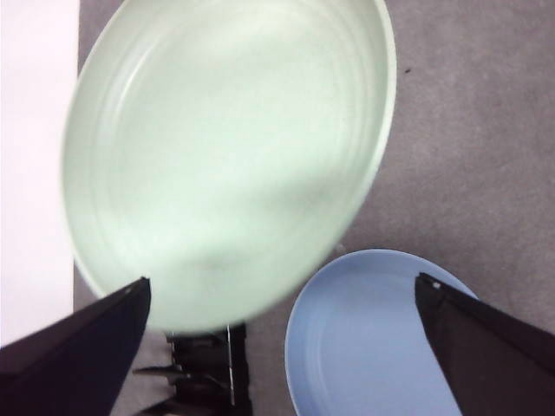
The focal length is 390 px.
The lateral shift required before the jaws line up with the green plate at pixel (230, 120) is 33 mm left.
For a straight-on approach to the blue plate at pixel (359, 355), shift the end effector 69 mm right and 182 mm down.
The fingertips would draw level with the blue plate at pixel (359, 355) after a forward move of 178 mm.
In the gripper's forward direction, the gap from the tips to the green plate at pixel (230, 120) measures 131 mm.
